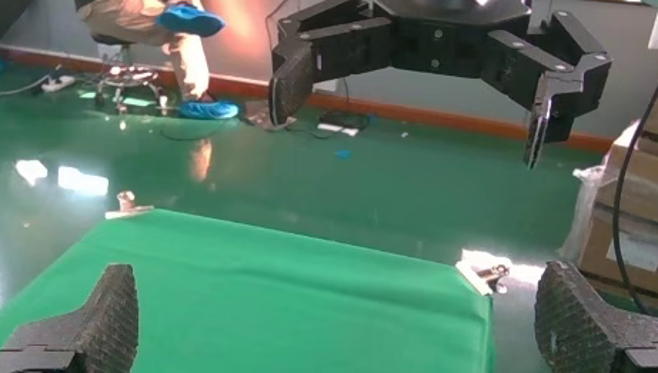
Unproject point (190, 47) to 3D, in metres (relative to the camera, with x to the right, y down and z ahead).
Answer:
(-0.712, -0.702, 3.226)

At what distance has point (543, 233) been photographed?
2.444 meters

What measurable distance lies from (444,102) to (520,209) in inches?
35.97

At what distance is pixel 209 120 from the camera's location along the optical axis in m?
3.294

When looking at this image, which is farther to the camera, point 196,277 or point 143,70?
point 143,70

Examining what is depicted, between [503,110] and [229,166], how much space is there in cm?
142.4

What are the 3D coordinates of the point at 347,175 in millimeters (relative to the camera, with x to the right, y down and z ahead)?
(79, -46, 2814)

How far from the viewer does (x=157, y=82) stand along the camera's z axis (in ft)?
11.848

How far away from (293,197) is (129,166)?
78.7 centimetres

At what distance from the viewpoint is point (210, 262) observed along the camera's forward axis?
2.851 feet

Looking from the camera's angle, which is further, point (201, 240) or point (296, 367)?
point (201, 240)

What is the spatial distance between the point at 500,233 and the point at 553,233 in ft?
0.678

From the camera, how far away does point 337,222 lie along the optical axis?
8.079ft

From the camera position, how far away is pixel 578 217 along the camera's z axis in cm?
204.9

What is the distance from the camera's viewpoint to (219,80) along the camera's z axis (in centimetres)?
361.8

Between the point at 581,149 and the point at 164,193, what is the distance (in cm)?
203.5

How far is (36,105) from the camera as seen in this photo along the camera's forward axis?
11.136 ft

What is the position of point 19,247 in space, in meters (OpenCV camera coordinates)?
(-1.132, 0.223, 2.199)

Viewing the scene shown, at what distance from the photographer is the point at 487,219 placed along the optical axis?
2.522 meters

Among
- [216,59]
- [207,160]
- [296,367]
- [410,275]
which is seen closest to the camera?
[296,367]

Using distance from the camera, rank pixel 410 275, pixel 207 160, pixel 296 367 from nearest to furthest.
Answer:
pixel 296 367, pixel 410 275, pixel 207 160

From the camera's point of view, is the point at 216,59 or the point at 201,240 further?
the point at 216,59

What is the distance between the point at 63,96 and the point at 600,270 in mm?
2929
